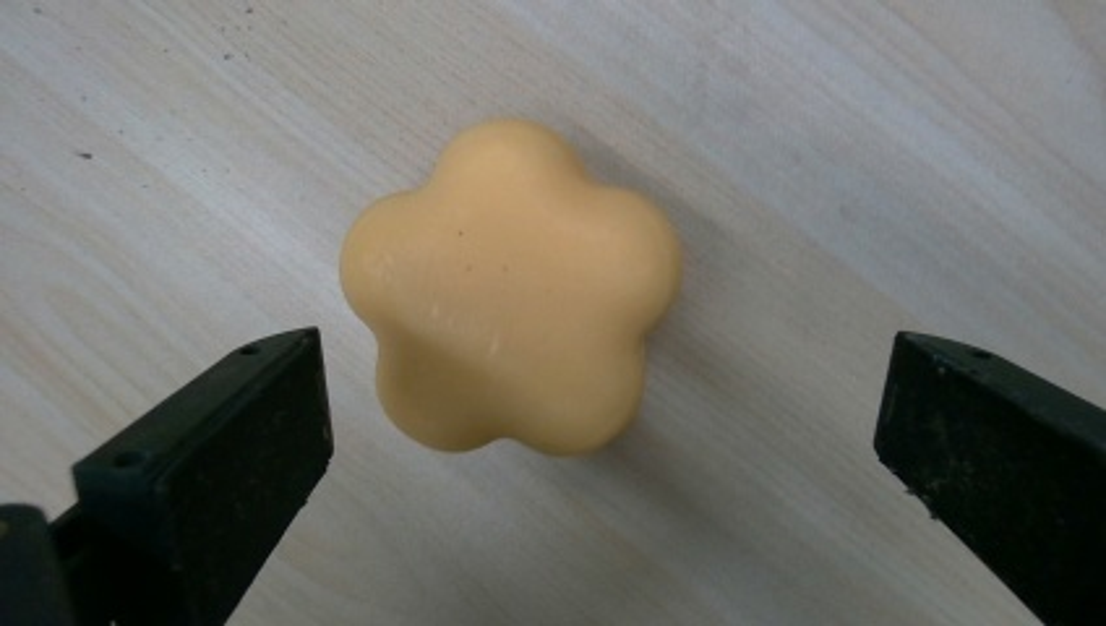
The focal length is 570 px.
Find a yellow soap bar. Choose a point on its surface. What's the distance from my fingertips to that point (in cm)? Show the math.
Where the fingertips would meet: pixel (596, 345), depth ≈ 11.2 cm
Yellow soap bar: pixel (512, 262), depth ≈ 9.7 cm
Forward = object depth − fingertip depth = 9.7 − 11.2 = -1.5 cm
Right of the fingertips ≈ -1.6 cm
Down from the fingertips ≈ -1.5 cm
Total distance = √(forward² + right² + down²) = √((-1.5)² + (-1.6)² + (-1.5)²) = 2.7 cm
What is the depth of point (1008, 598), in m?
0.126
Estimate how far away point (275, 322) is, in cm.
13.9
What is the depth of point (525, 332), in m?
0.098
